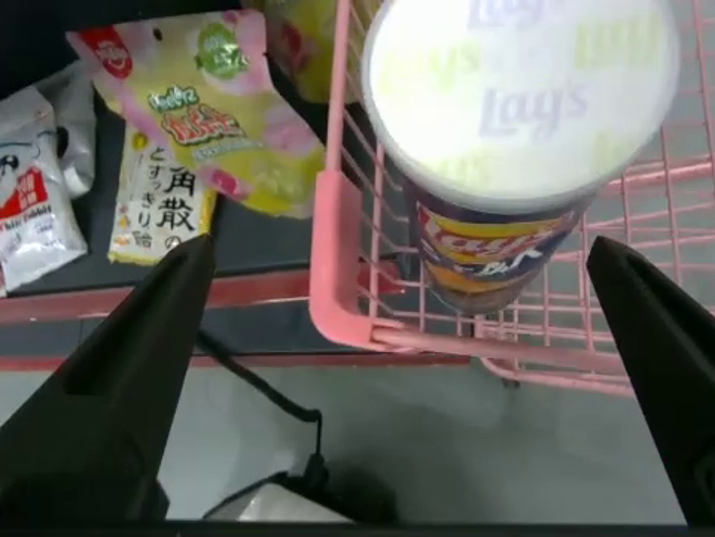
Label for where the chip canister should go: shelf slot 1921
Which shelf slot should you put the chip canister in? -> The chip canister should go in shelf slot 1921.
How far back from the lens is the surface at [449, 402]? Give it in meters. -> 0.895 meters.
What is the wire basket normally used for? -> It is normally used for holding and carrying items, such as shopping.
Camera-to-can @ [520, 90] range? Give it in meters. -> 0.106 meters.
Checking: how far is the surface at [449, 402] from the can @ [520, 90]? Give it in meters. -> 0.849 meters.
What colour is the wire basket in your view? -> Pink
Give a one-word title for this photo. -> Snacks
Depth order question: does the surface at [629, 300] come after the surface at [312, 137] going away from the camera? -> No.
